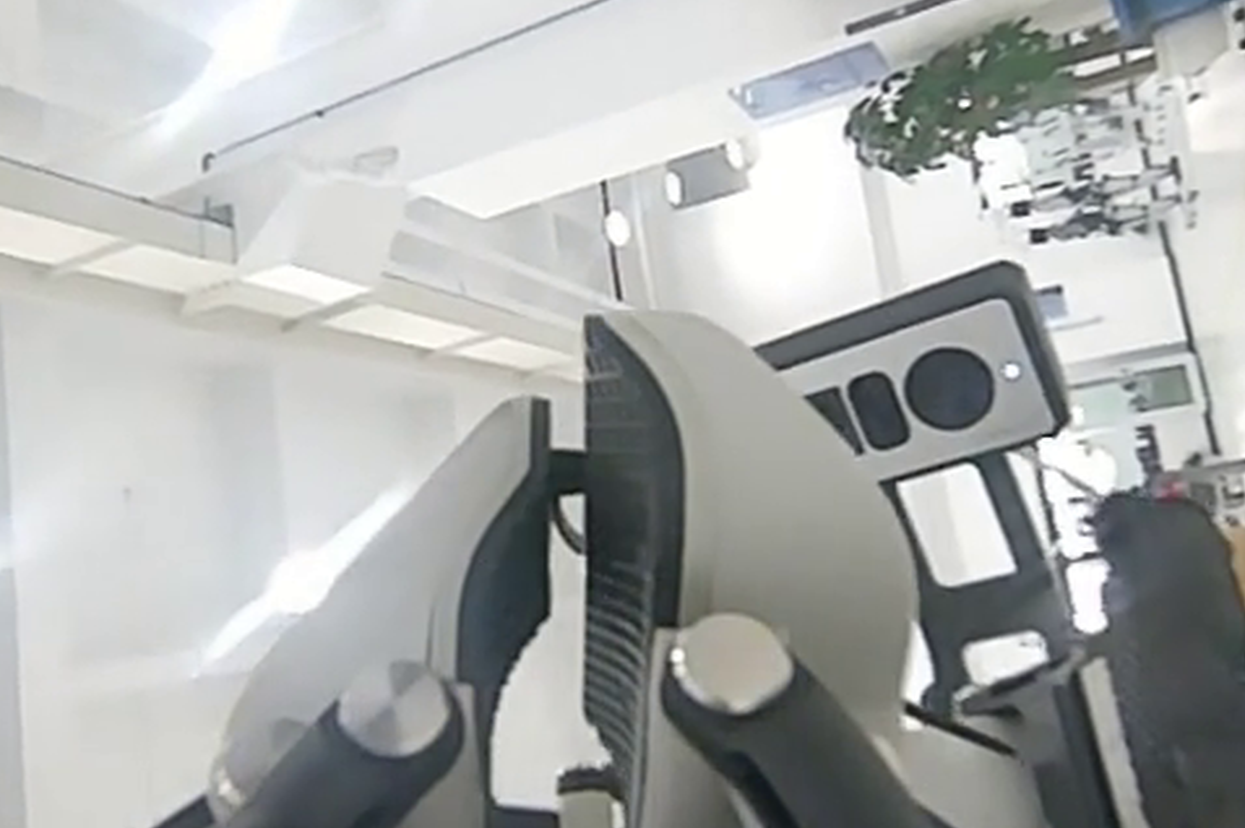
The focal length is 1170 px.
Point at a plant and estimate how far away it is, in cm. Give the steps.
Position in the image: (972, 89)
Opposite edges: (861, 158), (1063, 39)
Apparent span = √((1063 - 861)² + (158 - 39)²) = 234 px
Physical span ≈ 109.3 cm
Depth = focal length · physical span / apparent span = 1170 · 109.3 / 234 = 546.5 cm
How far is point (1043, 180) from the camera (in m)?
6.669
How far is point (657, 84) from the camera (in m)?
5.717
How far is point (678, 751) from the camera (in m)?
0.089
